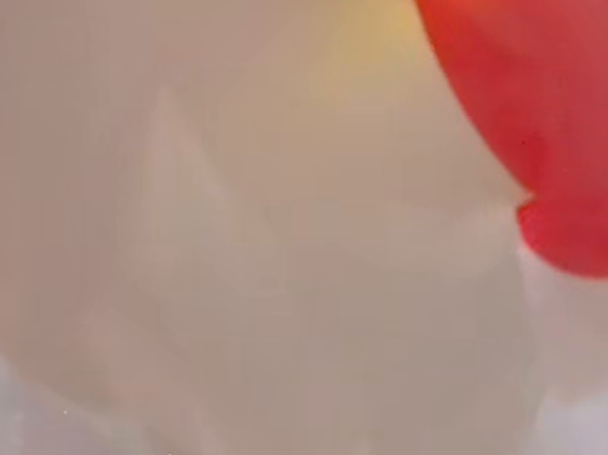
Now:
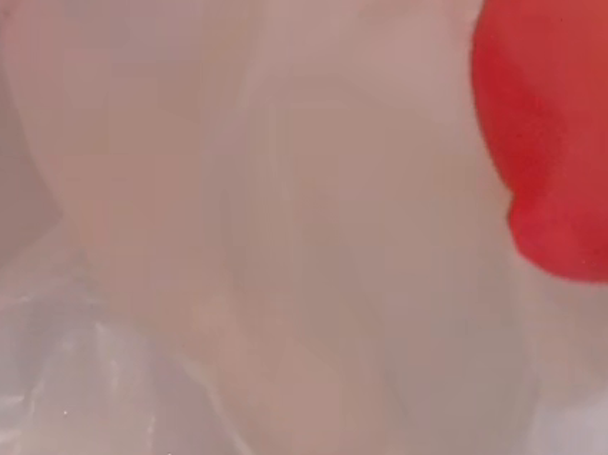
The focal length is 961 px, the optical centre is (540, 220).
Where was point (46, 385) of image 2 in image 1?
out of view
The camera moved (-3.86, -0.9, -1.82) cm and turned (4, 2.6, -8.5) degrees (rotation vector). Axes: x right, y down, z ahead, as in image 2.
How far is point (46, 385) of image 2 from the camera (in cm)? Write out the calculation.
Match in image 1: out of view, so can't triangulate
Depth ≈ 19.5 cm
